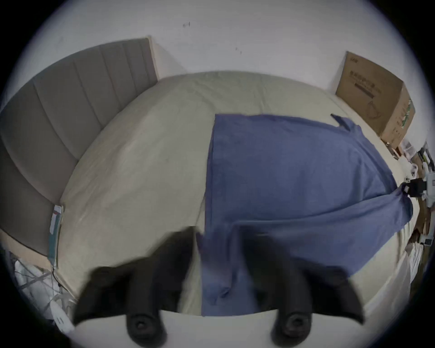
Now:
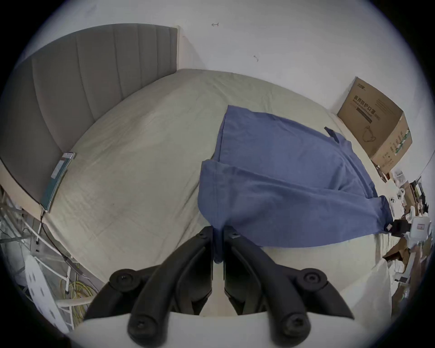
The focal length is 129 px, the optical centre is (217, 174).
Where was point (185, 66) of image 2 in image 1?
[166, 75]
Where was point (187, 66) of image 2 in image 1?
[167, 73]
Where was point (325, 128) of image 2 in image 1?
[331, 115]
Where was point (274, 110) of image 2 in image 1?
[271, 107]
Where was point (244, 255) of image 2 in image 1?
on the gripper
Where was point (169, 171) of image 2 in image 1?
[153, 229]
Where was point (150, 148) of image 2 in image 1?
[128, 197]
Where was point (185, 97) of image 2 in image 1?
[165, 114]
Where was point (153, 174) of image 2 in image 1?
[137, 235]
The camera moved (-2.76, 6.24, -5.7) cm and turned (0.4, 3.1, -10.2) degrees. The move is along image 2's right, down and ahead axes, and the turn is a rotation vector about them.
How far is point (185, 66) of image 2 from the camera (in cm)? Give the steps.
In image 1: (166, 75)
Lens distortion: too large to triangulate
Depth by eye ≈ 75.6 cm
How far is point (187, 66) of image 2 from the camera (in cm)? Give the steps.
In image 1: (167, 73)
Lens distortion: too large to triangulate
Depth by eye ≈ 75.1 cm
